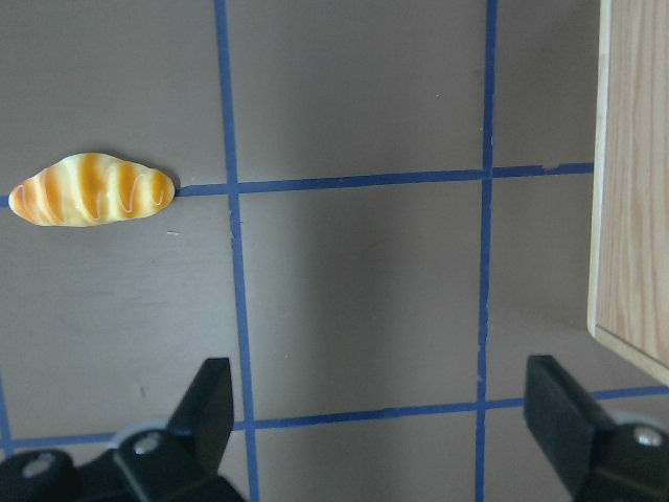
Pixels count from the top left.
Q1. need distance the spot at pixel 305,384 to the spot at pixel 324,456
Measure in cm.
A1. About 7.9 cm apart.

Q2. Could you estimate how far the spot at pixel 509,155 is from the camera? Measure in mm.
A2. The camera is 434 mm from the spot at pixel 509,155.

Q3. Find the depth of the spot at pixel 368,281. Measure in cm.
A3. It's roughly 45.0 cm from the lens.

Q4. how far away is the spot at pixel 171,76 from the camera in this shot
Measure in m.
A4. Estimated at 0.405 m.

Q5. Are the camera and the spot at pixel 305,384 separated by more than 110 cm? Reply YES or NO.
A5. NO.

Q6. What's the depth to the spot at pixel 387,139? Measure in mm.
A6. 425 mm from the camera.

